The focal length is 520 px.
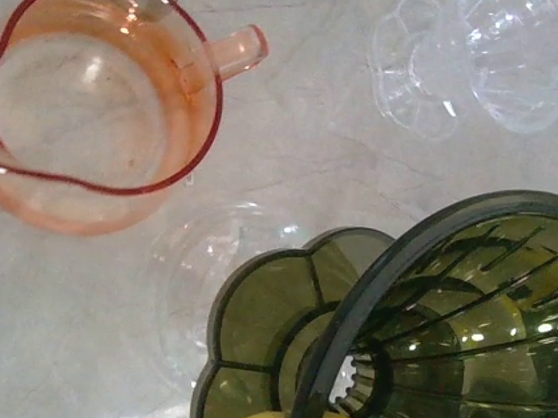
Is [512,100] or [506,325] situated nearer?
[506,325]

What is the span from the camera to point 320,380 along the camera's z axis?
7.7 cm

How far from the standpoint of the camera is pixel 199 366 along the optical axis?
283 millimetres

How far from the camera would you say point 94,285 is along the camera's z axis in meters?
0.257

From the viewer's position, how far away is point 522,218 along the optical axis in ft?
0.342

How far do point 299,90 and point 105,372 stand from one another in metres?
0.192

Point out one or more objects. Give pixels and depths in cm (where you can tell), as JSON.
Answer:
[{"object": "clear dripper", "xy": [484, 39]}, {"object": "orange glass pitcher", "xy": [85, 98]}, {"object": "ribbed cone", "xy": [524, 350], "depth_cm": 14.0}]

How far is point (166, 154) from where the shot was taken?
27.7 centimetres

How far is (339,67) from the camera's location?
0.333m

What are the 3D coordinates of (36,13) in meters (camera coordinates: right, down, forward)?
(-0.108, -0.087, 0.239)

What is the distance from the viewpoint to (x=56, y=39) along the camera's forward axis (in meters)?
0.251

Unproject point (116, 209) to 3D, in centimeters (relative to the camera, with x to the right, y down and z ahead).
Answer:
(-8.1, 0.0, 26.3)

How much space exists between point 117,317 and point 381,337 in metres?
0.154

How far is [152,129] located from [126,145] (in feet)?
0.052

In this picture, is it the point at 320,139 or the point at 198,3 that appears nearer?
the point at 198,3

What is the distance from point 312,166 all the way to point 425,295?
0.189 meters

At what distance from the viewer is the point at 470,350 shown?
0.147m

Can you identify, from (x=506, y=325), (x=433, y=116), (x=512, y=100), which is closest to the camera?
(x=506, y=325)
